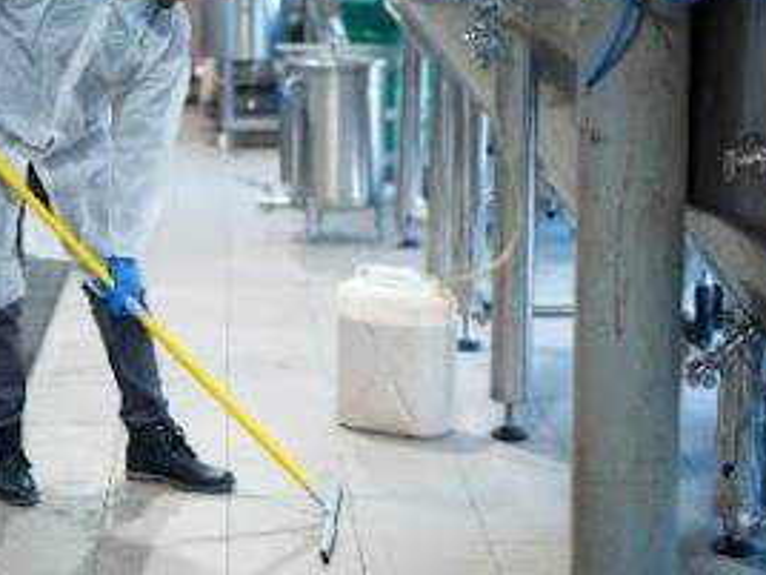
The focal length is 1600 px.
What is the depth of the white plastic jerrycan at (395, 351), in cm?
313.3
